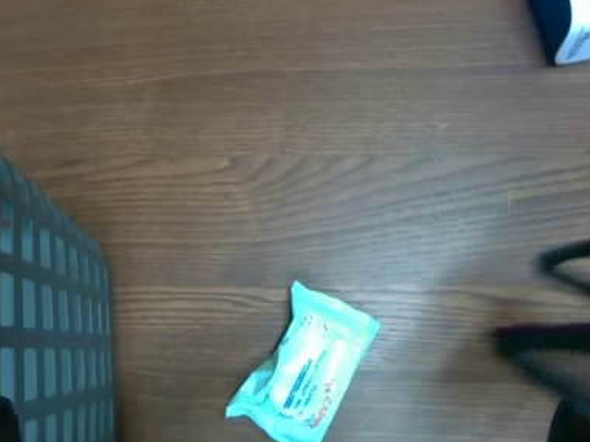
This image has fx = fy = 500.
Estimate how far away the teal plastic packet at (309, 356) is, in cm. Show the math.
Actual size ≈ 12.2 cm
Edges: (268, 434), (339, 302)
Apparent size = sqrt((339 - 268)^2 + (434 - 302)^2) = 150 px
Distance = focal length * actual size / apparent size = 500 * 12.2 / 150 = 40.7 cm
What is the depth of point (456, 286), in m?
0.44
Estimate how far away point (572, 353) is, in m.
0.24
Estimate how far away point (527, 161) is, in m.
0.45
